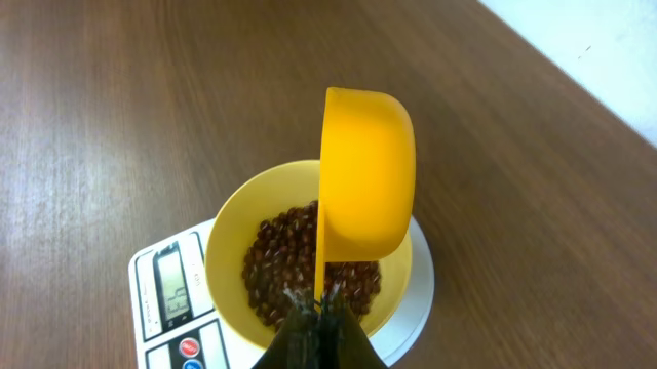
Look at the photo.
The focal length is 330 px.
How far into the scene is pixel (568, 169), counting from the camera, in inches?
12.3 inches
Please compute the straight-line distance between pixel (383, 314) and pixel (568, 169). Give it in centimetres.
25.1 centimetres
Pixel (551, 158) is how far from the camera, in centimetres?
31.9 centimetres
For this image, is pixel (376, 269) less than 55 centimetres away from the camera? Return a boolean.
true
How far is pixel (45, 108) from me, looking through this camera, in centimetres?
39.0 centimetres
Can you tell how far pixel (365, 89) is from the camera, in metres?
0.381 metres
